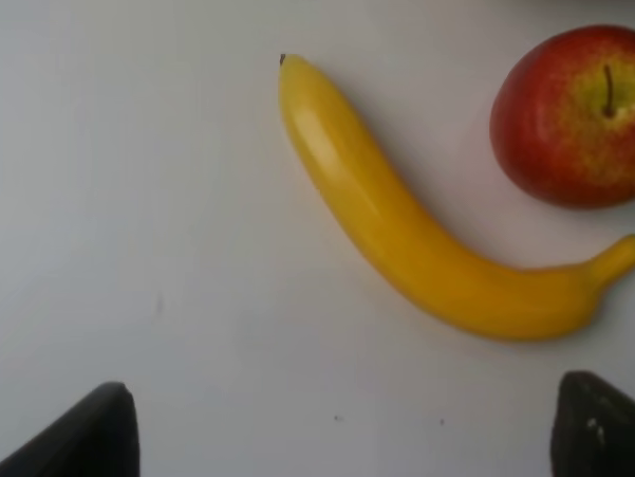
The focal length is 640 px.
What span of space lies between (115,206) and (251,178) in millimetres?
67

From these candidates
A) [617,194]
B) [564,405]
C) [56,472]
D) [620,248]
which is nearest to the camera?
[56,472]

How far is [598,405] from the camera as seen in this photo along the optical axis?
105 mm

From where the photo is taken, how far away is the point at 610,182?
25.8cm

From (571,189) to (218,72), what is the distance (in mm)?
174

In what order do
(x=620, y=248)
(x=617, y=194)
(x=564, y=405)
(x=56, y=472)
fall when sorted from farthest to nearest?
(x=620, y=248) → (x=617, y=194) → (x=564, y=405) → (x=56, y=472)

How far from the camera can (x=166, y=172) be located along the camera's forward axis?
31.4 cm

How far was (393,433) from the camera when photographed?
0.315m

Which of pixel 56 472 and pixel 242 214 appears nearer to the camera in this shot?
pixel 56 472

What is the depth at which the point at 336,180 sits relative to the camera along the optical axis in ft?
0.932

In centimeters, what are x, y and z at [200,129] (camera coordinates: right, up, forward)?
(-5.7, 5.3, 31.6)

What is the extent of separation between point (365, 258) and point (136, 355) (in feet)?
0.390

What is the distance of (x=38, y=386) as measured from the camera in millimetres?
306

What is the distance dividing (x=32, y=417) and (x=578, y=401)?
0.888ft

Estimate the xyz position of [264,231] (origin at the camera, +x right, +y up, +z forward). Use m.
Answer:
(-0.026, 0.004, 0.315)

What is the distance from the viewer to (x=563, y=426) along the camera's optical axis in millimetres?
118

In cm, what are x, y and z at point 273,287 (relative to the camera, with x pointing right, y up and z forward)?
(-2.2, -2.4, 31.4)

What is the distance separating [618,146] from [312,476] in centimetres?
20.3

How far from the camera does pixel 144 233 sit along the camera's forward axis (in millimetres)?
312

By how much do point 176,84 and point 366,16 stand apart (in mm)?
100

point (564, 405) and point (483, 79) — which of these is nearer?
point (564, 405)

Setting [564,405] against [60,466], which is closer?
[60,466]

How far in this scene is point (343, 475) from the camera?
313 millimetres
